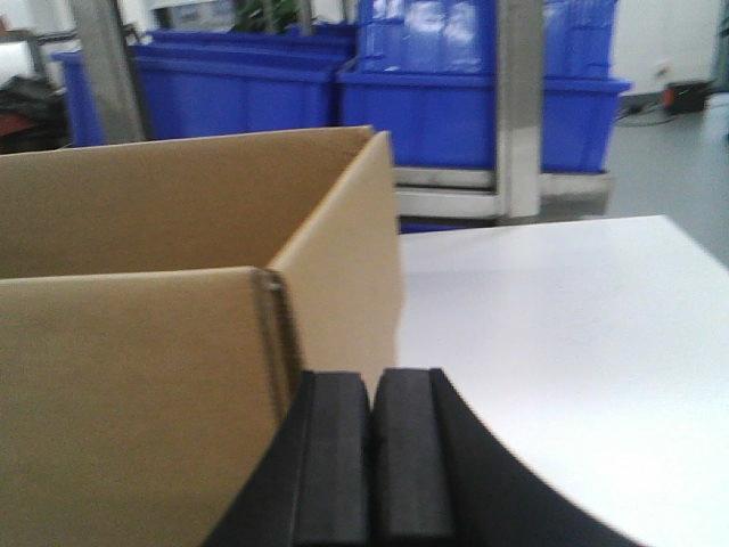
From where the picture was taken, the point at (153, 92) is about 90.3 cm away.
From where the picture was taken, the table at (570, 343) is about 57.6 cm away.
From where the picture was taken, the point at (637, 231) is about 79.2 cm away.
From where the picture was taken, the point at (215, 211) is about 44.7 cm away.
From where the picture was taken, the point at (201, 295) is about 17.9 cm away.
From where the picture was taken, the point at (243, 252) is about 45.6 cm away.
